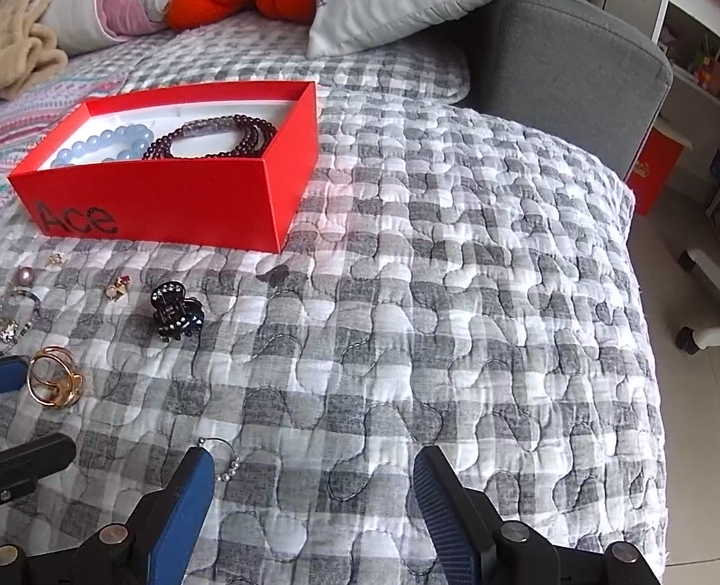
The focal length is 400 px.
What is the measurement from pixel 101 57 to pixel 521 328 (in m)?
0.92

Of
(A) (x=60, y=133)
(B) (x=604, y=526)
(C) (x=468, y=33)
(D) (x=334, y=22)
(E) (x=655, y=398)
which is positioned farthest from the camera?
(C) (x=468, y=33)

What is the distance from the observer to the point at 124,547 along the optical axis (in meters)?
0.06

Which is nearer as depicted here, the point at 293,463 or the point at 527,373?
the point at 293,463

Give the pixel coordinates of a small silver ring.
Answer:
(225,456)

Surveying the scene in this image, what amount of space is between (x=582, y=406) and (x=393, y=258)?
0.389ft

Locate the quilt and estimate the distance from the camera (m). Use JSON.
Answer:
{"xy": [458, 303], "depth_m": 0.188}

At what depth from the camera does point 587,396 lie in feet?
0.54

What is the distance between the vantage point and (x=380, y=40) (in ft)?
1.34

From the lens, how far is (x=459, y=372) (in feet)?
0.55

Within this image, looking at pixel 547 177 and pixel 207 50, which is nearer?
pixel 547 177

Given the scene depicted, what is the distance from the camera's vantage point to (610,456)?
0.479ft

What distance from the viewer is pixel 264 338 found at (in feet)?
0.56

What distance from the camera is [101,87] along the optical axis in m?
0.42

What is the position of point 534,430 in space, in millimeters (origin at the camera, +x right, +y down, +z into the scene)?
(76, 56, 151)

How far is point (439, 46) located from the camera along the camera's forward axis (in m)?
0.49

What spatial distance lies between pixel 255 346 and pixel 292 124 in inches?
4.40

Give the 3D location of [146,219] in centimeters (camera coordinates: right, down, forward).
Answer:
(-11.5, -4.4, 19.5)

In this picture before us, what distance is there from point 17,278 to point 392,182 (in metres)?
0.25
